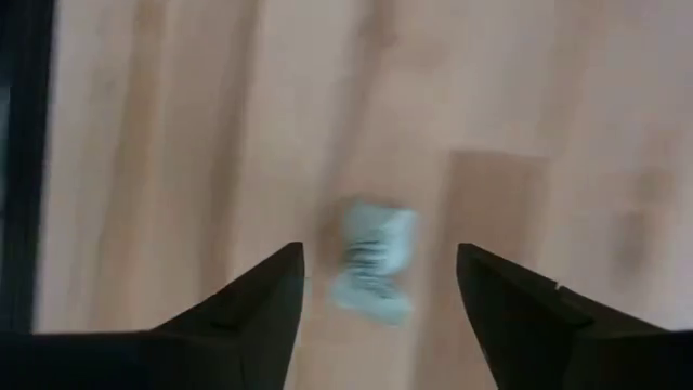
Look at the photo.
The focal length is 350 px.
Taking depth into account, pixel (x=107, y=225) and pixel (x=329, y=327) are 115 mm apart.
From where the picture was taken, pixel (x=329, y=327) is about 155 mm away.
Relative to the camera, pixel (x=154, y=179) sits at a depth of 160 mm.
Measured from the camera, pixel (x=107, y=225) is 164 mm away.
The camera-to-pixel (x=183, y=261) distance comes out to 161 mm.
